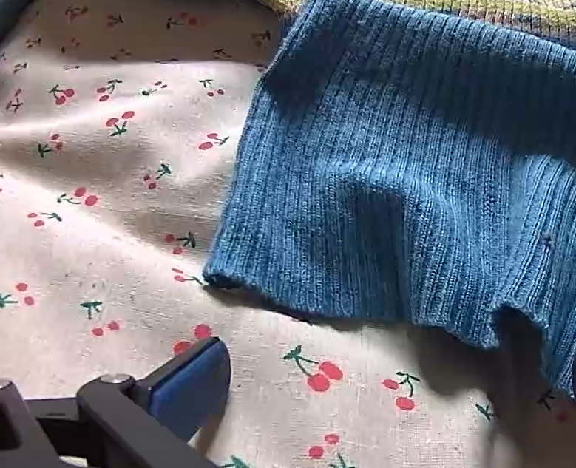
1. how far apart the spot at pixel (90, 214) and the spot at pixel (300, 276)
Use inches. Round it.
4 inches
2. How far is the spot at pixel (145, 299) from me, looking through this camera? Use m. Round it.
0.18 meters
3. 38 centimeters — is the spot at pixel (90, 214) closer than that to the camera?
yes
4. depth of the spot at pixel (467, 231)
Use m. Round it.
0.19 meters
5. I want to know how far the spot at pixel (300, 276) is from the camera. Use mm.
196 millimeters
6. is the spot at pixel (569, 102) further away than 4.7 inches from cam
yes
